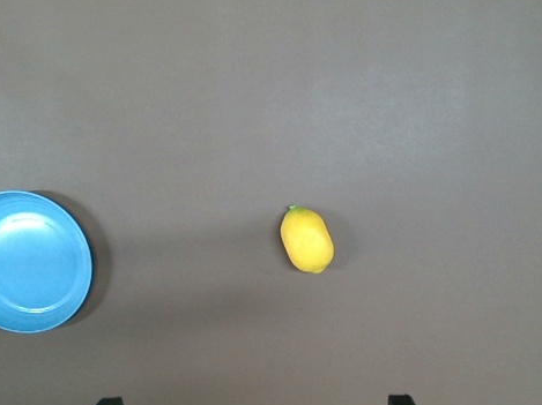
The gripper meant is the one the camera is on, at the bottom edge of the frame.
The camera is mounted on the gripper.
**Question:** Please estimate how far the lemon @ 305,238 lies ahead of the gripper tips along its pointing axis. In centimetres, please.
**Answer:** 39.3

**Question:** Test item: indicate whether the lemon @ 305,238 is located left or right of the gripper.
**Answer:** right

